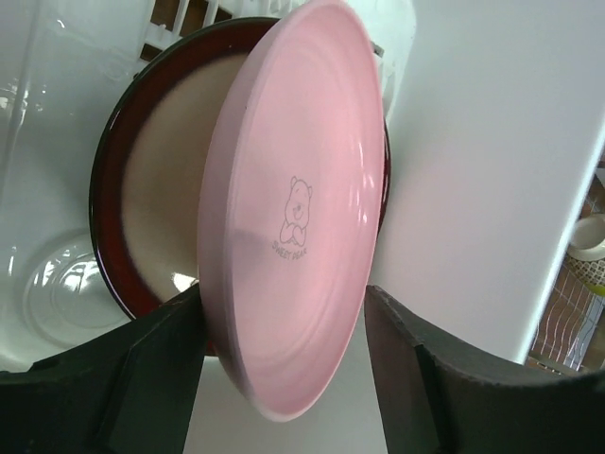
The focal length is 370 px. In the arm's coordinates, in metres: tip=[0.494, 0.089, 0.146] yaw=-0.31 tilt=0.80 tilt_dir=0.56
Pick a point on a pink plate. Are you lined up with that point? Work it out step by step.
Pink plate: at (293, 183)
Going straight down, the gripper lands at: (266, 276)
Offset right in the picture ≈ 0.021 m
Offset up in the picture ≈ 0.038 m
Picture right, in the arm's axes = (cos(yaw), sin(yaw)) = (cos(-0.31), sin(-0.31)) = (0.952, -0.305)
Picture up, in the arm's axes = (-sin(yaw), cos(yaw)) = (0.305, 0.952)
Move = offset right · picture right + offset up · picture up = 0.021 · (0.952, -0.305) + 0.038 · (0.305, 0.952) = (0.032, 0.030) m
Target = tip + move = (0.494, 0.089) + (0.032, 0.030) = (0.526, 0.119) m
Distance to move = √(0.032² + 0.030²) = 0.044 m
Lined up (within 0.02 m)? 0.044 ≥ 0.02, so no
